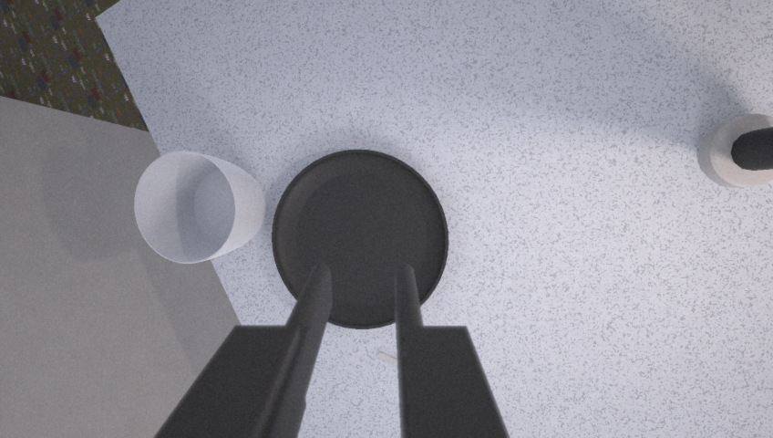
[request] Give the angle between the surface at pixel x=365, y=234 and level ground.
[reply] 0 degrees
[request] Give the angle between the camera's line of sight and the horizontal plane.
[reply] 82 degrees
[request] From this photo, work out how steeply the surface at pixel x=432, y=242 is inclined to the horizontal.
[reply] 29 degrees
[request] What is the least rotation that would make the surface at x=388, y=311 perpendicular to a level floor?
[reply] 55 degrees
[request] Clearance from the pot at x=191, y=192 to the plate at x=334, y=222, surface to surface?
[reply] 19 millimetres
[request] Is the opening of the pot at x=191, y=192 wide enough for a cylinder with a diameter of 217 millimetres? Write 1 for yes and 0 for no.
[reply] 0
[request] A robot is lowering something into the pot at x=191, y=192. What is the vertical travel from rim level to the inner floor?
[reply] 92 millimetres
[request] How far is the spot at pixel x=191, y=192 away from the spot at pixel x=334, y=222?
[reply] 237 millimetres
